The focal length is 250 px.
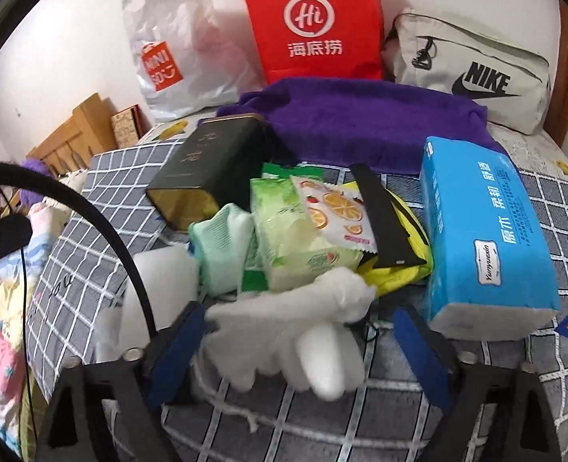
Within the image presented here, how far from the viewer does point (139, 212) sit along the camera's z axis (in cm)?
27.0

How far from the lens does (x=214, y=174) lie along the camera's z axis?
0.18m

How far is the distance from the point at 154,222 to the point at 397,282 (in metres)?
0.24

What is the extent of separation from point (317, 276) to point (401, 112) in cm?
31.1

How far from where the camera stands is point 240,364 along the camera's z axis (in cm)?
10.9

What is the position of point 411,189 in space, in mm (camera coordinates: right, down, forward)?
(123, -41, 213)

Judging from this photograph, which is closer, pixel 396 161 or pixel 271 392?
pixel 271 392

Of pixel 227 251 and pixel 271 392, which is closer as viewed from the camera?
pixel 271 392

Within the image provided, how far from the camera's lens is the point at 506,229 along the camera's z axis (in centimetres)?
10.1

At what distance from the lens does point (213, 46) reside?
34.0cm

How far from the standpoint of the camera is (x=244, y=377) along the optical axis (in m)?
0.11

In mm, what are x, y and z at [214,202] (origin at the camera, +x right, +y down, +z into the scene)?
(-53, -22, 183)

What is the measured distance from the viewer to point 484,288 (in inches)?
3.46

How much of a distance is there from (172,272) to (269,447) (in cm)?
13.0

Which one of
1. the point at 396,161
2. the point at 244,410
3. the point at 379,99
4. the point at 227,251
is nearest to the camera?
the point at 244,410

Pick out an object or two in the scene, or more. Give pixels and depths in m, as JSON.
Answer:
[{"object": "checked cloth", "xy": [374, 425], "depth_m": 0.103}]

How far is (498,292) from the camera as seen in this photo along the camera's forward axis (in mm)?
84

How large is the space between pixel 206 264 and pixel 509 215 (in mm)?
220
